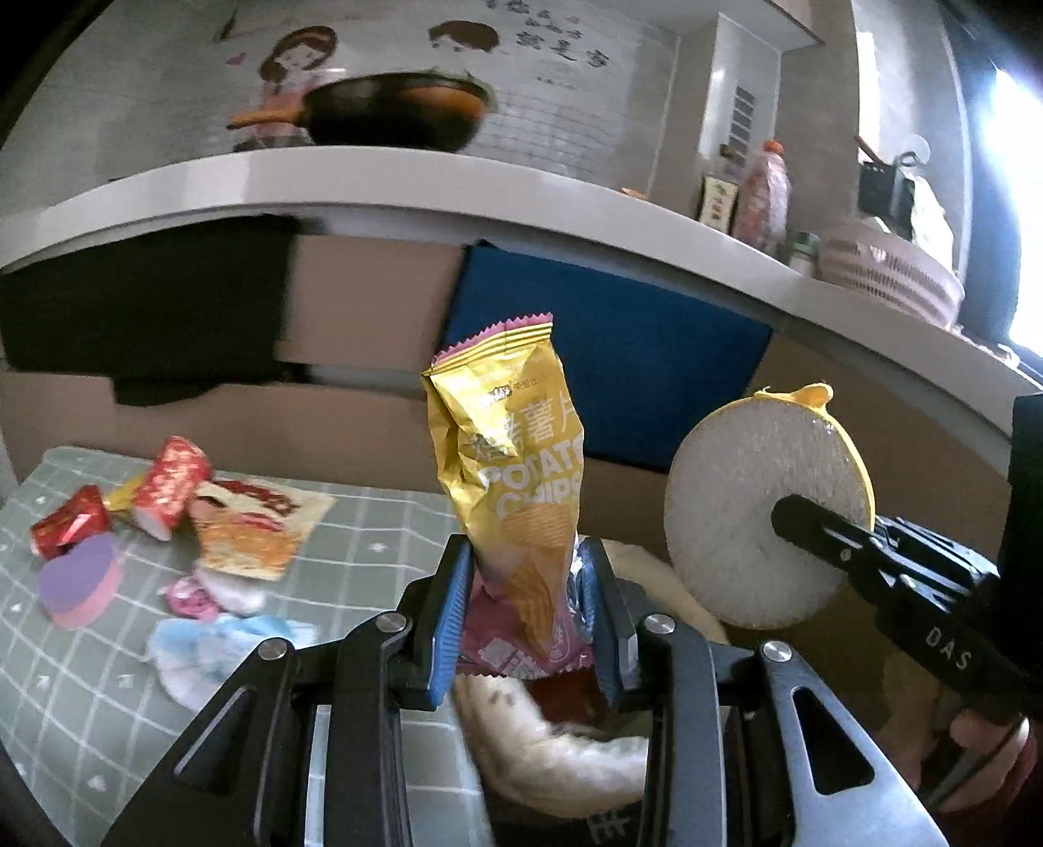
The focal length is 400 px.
where is the yellow snack wrapper at 501,416 relative to the crushed red can at 182,466 in camera left/right, up/down, forward/back terms?
right 30.5 cm, up 3.1 cm, back 16.2 cm
Given a 6 cm finger opening, is the yellow snack wrapper narrow enough? (Y/N)
Y
